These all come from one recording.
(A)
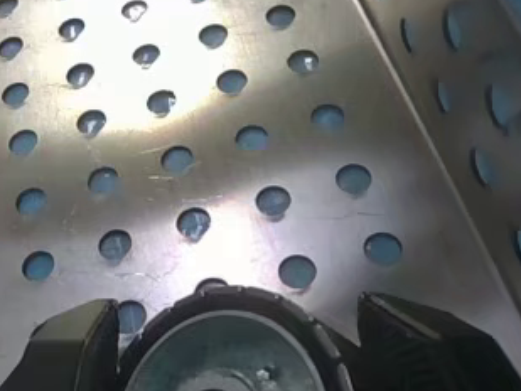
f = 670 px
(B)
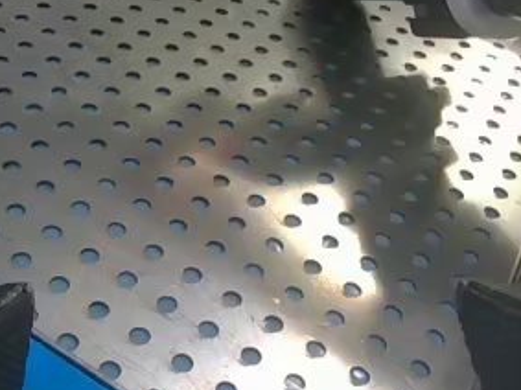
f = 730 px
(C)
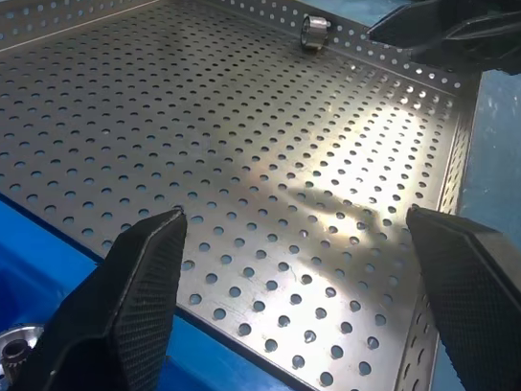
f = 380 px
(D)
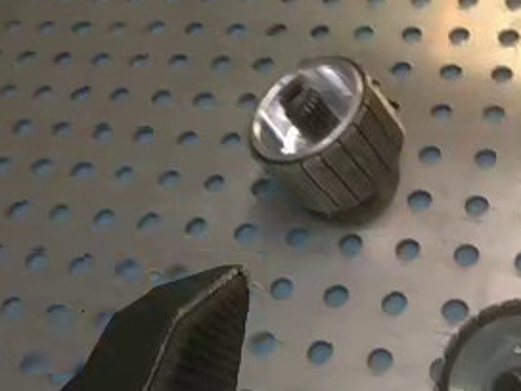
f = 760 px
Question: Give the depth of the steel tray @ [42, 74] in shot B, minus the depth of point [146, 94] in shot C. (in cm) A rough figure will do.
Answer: -4cm

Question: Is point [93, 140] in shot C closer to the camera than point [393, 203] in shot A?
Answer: No

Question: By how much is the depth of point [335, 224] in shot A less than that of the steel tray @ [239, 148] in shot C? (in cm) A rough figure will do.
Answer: 17cm

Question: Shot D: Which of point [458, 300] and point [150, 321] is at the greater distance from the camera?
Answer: Point [458, 300]

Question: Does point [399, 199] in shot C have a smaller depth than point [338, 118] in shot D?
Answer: No

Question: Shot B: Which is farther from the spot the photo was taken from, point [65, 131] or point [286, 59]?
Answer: Point [286, 59]

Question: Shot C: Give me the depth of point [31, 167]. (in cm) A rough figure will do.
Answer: 24cm

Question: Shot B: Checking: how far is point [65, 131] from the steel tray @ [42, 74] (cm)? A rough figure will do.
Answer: 4cm

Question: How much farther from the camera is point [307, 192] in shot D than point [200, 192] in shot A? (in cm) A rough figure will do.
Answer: 7cm

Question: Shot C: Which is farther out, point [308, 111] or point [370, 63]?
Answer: Point [370, 63]

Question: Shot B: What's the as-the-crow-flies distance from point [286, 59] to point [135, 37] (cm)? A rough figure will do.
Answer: 7cm

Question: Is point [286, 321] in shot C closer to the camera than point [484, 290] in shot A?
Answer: No

